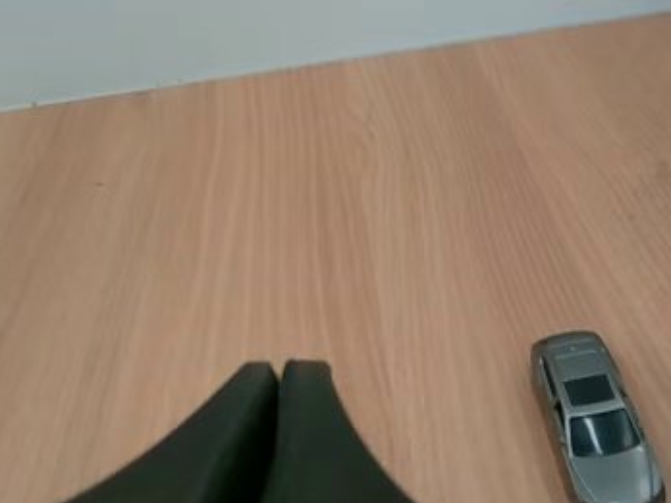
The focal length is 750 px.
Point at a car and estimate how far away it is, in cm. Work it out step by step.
Pixel: (608, 465)
Edges: (554, 444), (638, 416)
Size in the image = √((638 − 554)² + (444 − 416)²) = 89 px
True size ≈ 2.7 cm
Distance from the camera = focal length × true size / size in the image = 750 × 2.7 / 89 = 22.8 cm
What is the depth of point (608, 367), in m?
0.243
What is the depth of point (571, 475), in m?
0.221
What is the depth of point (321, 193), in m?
0.371
